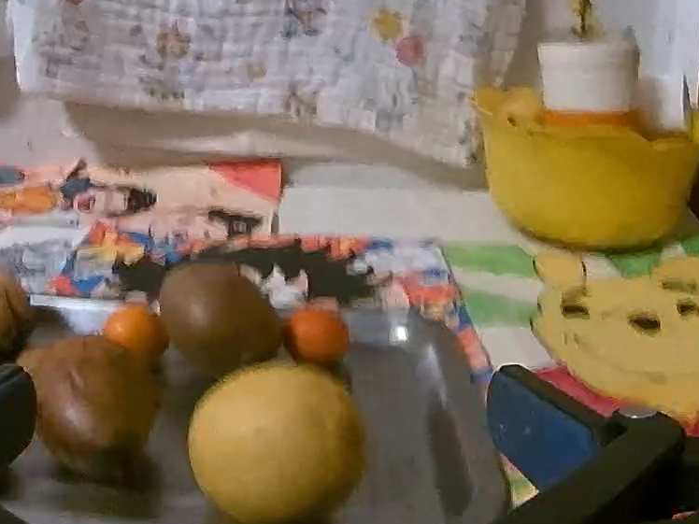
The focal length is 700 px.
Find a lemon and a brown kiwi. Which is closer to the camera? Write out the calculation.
Lemon: at (277, 438), depth: about 20.7 cm
Brown kiwi: at (219, 319), depth: about 32.0 cm
Depths: 20.7 < 32.0
Closer: lemon
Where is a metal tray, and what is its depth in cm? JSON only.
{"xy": [432, 484], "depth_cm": 24.6}
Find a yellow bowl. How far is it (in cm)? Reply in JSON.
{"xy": [592, 189], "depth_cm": 45.6}
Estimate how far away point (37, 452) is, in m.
0.272
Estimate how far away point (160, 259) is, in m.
0.501
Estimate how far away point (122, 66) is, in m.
0.620
